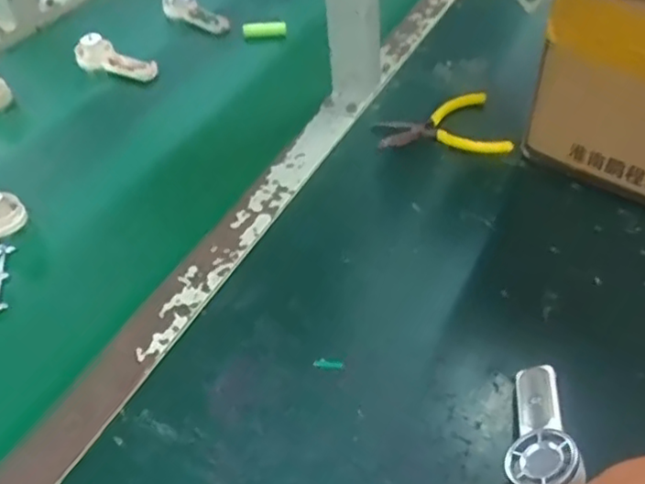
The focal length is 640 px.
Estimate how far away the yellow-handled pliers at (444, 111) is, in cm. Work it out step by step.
Edges: (378, 145), (515, 145)
Physical span across the view ≈ 12.6 cm
Span in pixels = 515 − 378 = 137 px
Distance from the camera = focal length × physical span / span in pixels = 640 × 12.6 / 137 = 58.9 cm
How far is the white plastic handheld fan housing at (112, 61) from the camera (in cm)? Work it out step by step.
Edges: (77, 43), (153, 80)
Physical span across the view ≈ 9.0 cm
Span in pixels = √((153 − 77)² + (80 − 43)²) = 85 px
Distance from the camera = focal length × physical span / span in pixels = 640 × 9.0 / 85 = 67.8 cm
